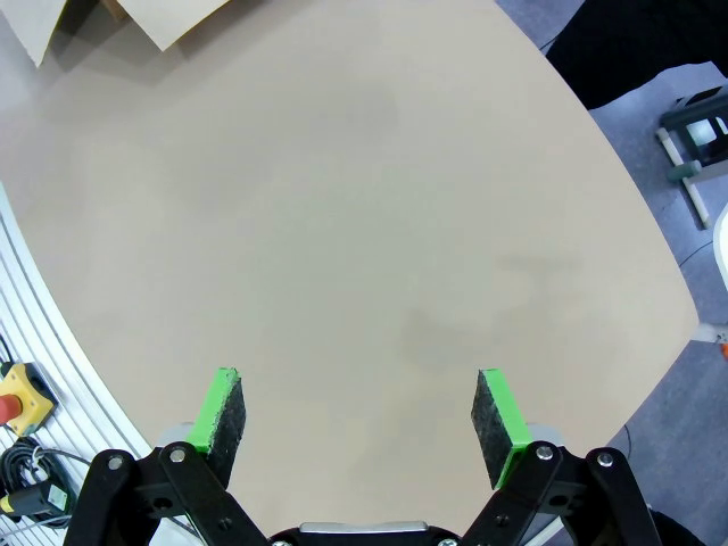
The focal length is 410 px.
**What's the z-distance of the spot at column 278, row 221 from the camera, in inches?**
I'd say 14.4 in.

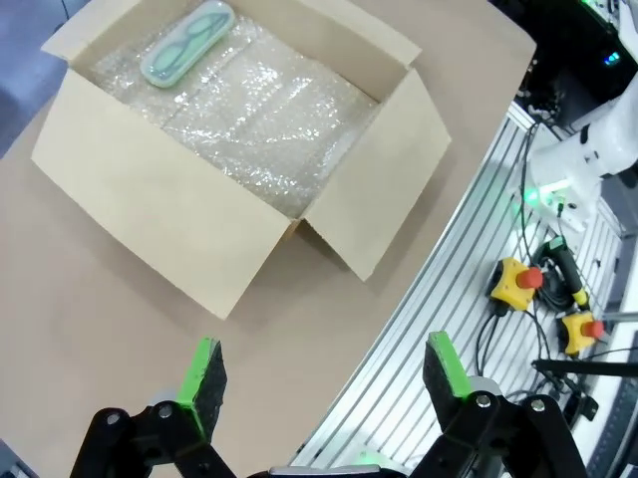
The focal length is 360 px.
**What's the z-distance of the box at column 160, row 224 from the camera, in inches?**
I'd say 14.1 in.

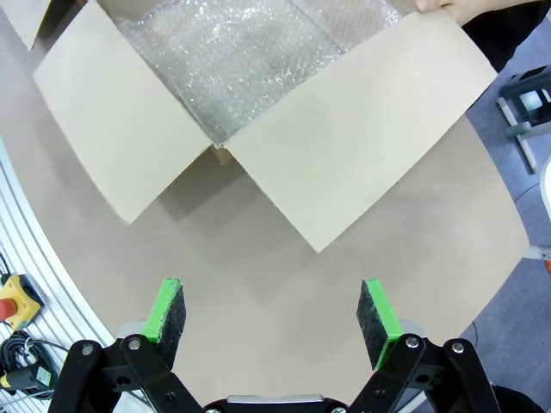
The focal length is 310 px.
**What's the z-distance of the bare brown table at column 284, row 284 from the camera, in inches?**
I'd say 14.7 in.

